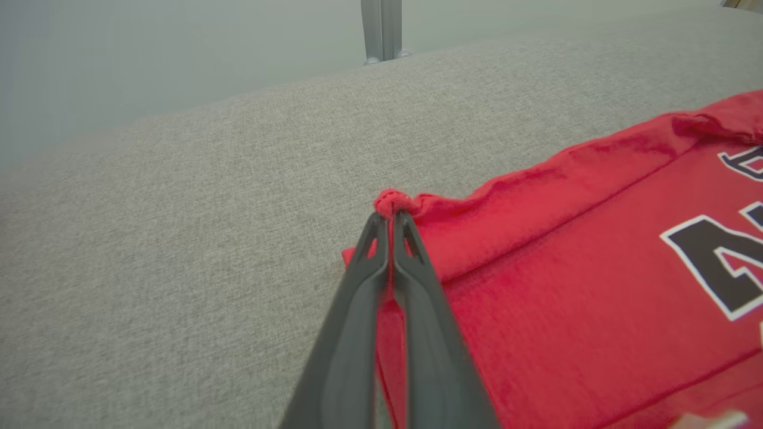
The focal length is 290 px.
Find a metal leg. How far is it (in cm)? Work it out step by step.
Location: (381, 30)
Endpoints: (363, 31), (401, 31)
Apparent size = 401 - 363 = 38 px
Actual size ≈ 7.3 cm
Depth = focal length · actual size / apparent size = 290 · 7.3 / 38 = 55.7 cm
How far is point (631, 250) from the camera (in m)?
0.133
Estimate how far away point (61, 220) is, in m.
0.172
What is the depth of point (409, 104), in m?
0.221
